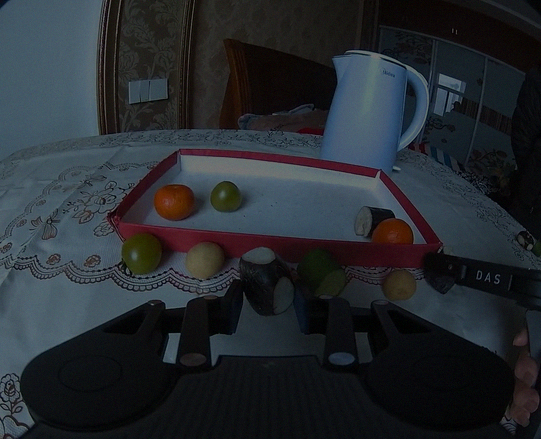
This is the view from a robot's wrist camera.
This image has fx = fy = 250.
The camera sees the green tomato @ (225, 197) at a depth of 26.2 cm.
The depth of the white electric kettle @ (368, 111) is 37.0 cm.
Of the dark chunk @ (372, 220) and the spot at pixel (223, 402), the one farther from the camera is the dark chunk @ (372, 220).
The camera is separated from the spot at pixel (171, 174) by 32.7 cm.
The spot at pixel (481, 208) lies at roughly 40.2 cm from the camera.
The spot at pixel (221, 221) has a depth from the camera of 26.3 cm.
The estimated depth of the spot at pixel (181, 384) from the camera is 4.9 cm.
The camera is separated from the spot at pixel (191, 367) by 5.7 cm.
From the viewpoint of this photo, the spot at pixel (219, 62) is 104.9 cm away.
